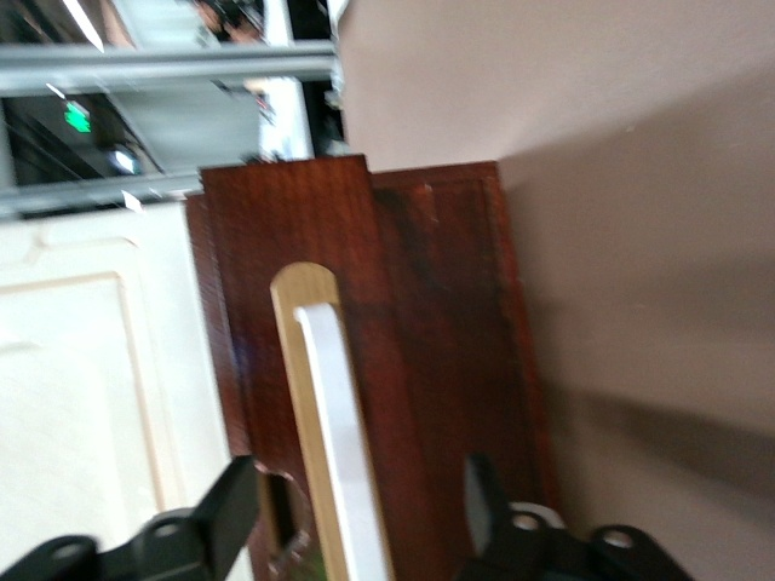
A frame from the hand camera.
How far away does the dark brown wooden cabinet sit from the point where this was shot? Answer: Roughly 0.310m.
